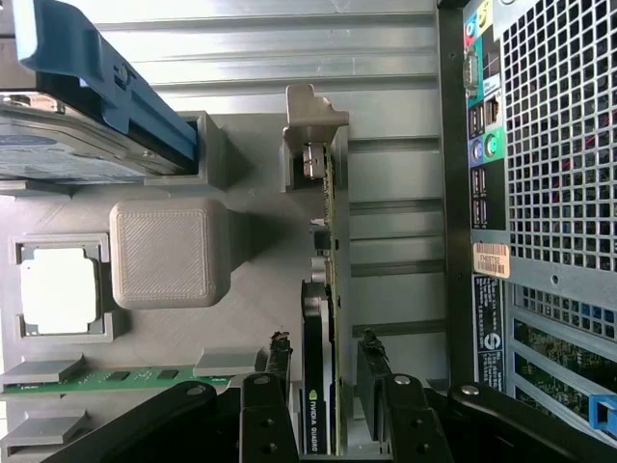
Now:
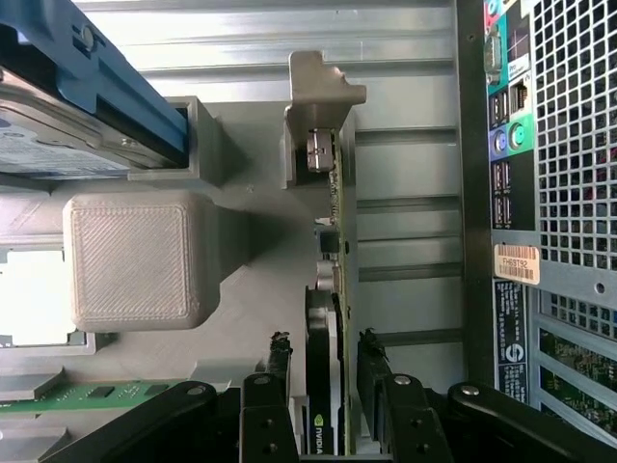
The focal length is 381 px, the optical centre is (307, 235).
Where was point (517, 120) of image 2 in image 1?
[491, 131]
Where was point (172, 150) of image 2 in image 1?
[183, 159]
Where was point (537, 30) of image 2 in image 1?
[506, 53]
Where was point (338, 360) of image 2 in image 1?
[330, 342]
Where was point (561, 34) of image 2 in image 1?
[524, 58]
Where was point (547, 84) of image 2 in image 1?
[514, 101]
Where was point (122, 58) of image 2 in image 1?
[147, 85]
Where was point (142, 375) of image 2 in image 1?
[153, 362]
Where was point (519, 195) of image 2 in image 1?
[493, 198]
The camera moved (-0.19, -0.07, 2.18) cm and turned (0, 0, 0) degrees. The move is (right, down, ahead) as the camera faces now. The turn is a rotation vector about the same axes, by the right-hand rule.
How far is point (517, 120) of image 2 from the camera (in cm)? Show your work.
Match in image 1: (491, 131)
Lens distortion: small
Without the rotation = (491, 131) rotated by (0, 0, 0) degrees = (491, 131)
Disparity in x = 491 - 517 = -26 px
Pixels from centre = 491 - 307 = 184 px
Depth = (focal length * move right - pixels from centre * move ahead) / disparity = (381 * (-0.19) - 184 * 2.18) / (-26) = (-72.39 - 401.12) / (-26) = -473.51 / (-26) = 18.2 cm
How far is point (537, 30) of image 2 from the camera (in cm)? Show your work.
Match in image 1: (506, 53)
Lens distortion: small
Without the rotation = (506, 53) rotated by (0, 0, 0) degrees = (506, 53)
Disparity in x = 506 - 537 = -31 px
Pixels from centre = 506 - 307 = 199 px
Depth = (focal length * move right - pixels from centre * move ahead) / disparity = (381 * (-0.19) - 199 * 2.18) / (-31) = (-72.39 - 433.82) / (-31) = -506.21 / (-31) = 16.3 cm
